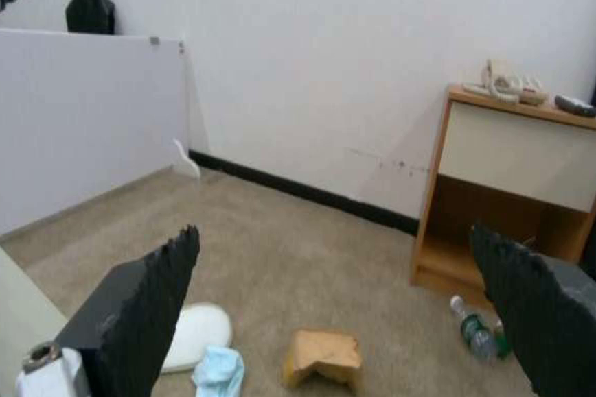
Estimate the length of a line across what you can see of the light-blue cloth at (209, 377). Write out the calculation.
Actual size ≈ 9.9 cm
Endpoints: (192, 377), (243, 377)
Size in the image = 243 − 192 = 51 px
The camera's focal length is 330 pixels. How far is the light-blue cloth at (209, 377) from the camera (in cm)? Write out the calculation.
Distance from the camera = focal length × actual size ÷ size in the image = 330 × 9.9 ÷ 51 = 64.1 cm
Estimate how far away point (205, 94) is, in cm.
146.4
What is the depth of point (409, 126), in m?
1.205
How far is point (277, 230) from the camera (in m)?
1.182
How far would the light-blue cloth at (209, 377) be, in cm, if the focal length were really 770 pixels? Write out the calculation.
Distance from the camera = focal length × actual size ÷ size in the image = 770 × 9.9 ÷ 51 = 149.5 cm
